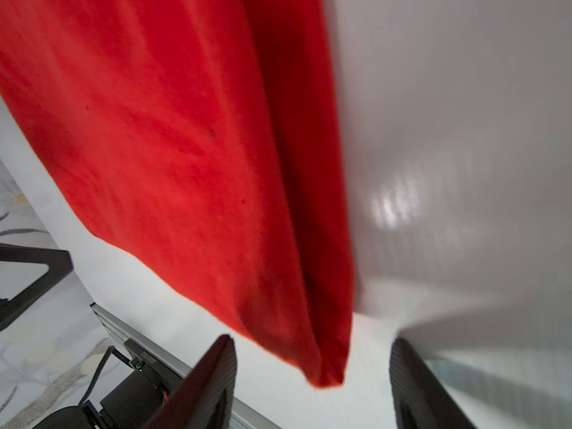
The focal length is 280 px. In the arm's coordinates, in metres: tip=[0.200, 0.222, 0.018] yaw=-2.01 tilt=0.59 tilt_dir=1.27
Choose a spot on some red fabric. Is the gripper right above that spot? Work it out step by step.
Red fabric: pixel (156, 60)
Going straight down, the gripper lands at: (320, 337)
Offset right in the picture ≈ -0.053 m
Offset up in the picture ≈ 0.081 m
Picture right, in the arm's axes = (cos(yaw), sin(yaw)) = (cos(-2.01), sin(-2.01)) = (-0.425, -0.905)
Picture up, in the arm's axes = (-sin(yaw), cos(yaw)) = (0.905, -0.425)
Move = offset right · picture right + offset up · picture up = -0.053 · (-0.425, -0.905) + 0.081 · (0.905, -0.425) = (0.096, 0.014) m
Target = tip + move = (0.200, 0.222) + (0.096, 0.014) = (0.296, 0.236) m
Length of the move = √(0.096² + 0.014²) = 0.097 m
Lined up (within 0.02 m)? 0.097 ≥ 0.02, so no
